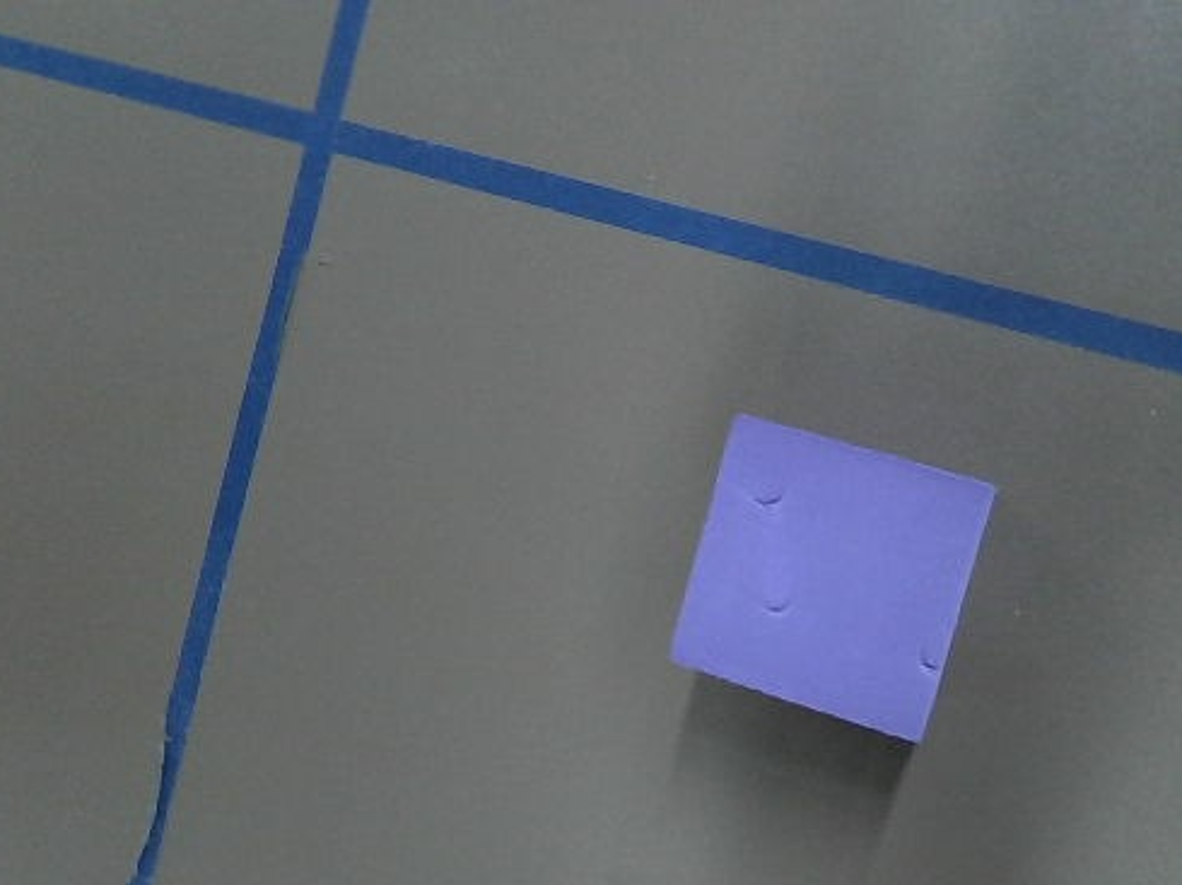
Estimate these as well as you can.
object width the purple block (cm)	6.0
